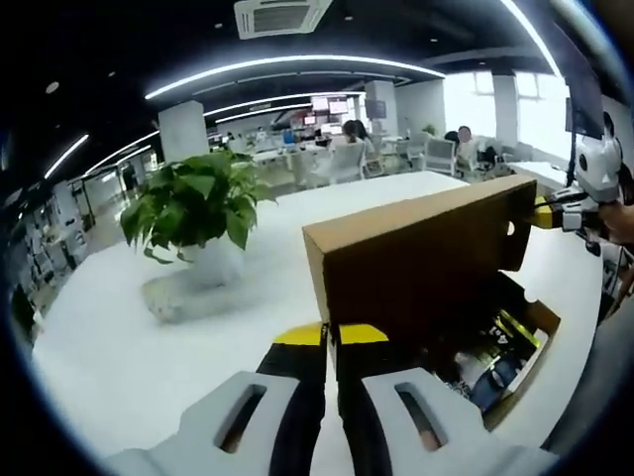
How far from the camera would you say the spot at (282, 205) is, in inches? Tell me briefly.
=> Its depth is about 34.4 inches.
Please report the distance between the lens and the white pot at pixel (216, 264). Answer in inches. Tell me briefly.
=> It's 16.4 inches away.
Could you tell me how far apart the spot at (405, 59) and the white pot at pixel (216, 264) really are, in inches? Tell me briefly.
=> Best guess: 224.7 inches.
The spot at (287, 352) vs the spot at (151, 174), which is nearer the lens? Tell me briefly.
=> The spot at (287, 352), it seems.
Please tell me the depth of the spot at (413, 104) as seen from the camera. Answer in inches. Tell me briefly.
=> I'd say 202.7 inches.
